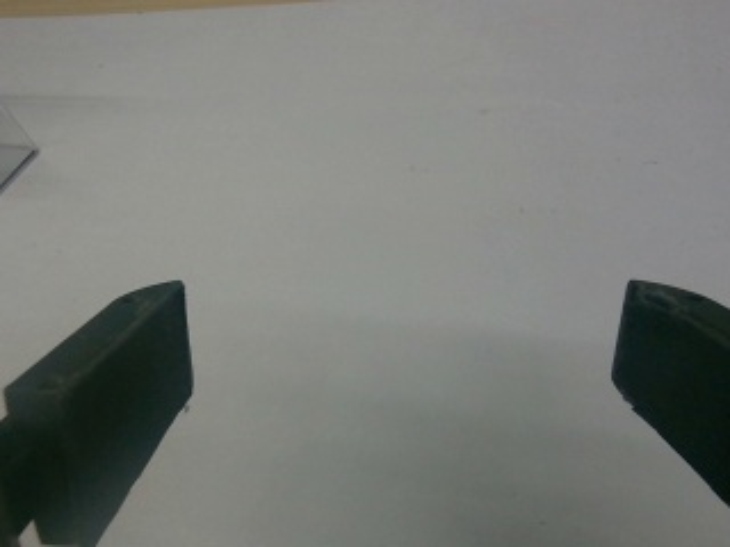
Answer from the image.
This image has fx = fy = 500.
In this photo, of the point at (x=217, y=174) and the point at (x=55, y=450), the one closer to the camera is the point at (x=55, y=450).
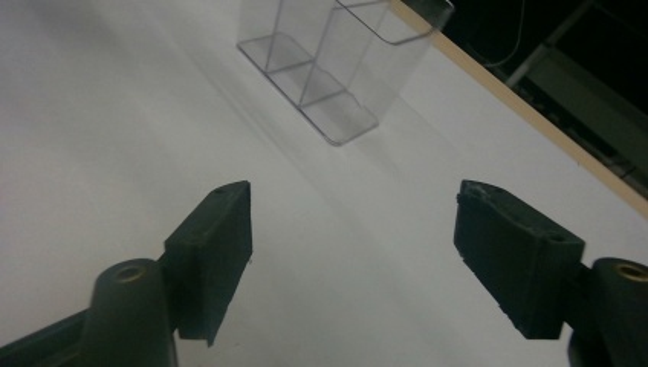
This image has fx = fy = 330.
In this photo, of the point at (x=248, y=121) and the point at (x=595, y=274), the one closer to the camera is the point at (x=595, y=274).
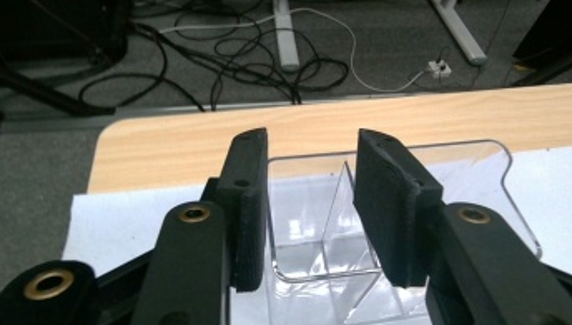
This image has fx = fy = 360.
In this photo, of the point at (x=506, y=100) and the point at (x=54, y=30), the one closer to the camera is the point at (x=506, y=100).
